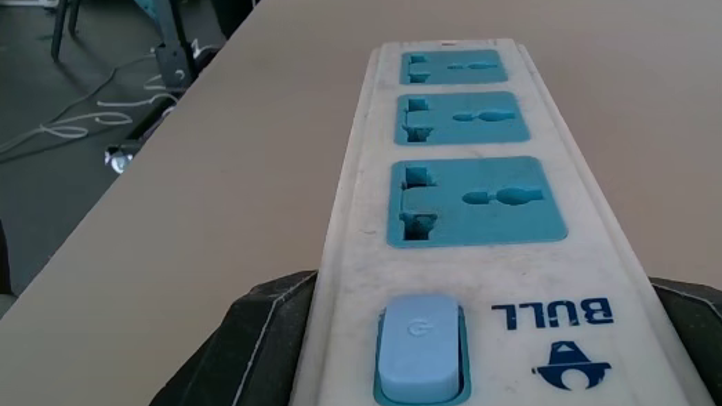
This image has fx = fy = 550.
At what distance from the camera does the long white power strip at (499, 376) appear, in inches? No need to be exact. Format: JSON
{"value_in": 3}

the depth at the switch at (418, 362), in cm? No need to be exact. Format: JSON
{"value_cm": 7}

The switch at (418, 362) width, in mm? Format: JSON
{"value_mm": 10}

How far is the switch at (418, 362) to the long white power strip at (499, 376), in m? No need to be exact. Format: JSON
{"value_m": 0.01}

